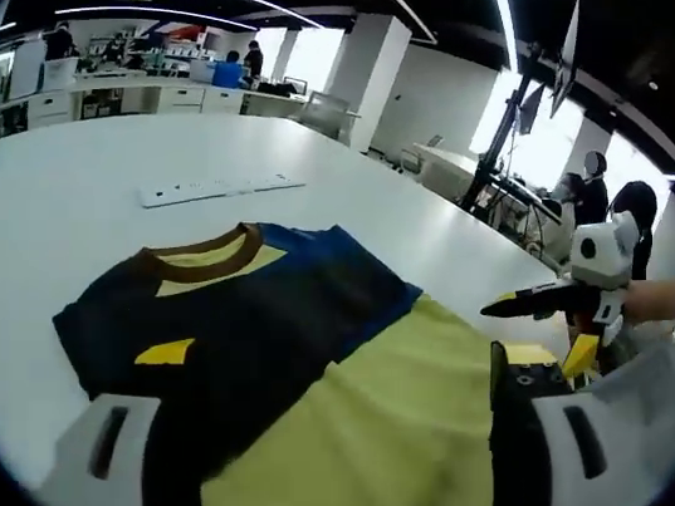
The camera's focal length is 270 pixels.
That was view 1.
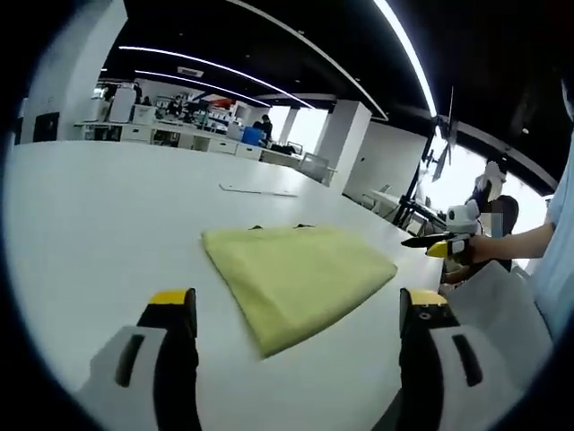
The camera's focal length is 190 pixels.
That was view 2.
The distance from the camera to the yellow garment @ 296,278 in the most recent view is 10.2 inches.
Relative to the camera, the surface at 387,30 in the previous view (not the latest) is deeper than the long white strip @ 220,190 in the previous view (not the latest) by 103.4 inches.
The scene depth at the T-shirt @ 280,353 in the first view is 7.2 inches.
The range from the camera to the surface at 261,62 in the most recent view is 131.3 inches.
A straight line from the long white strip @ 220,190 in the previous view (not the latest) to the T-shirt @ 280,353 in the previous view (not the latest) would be 11.1 inches long.
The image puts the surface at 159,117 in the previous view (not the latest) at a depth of 23.9 inches.
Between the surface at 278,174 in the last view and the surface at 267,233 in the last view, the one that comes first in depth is the surface at 267,233 in the last view.
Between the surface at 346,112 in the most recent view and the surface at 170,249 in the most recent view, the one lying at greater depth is the surface at 346,112 in the most recent view.
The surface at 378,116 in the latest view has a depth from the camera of 175.4 inches.
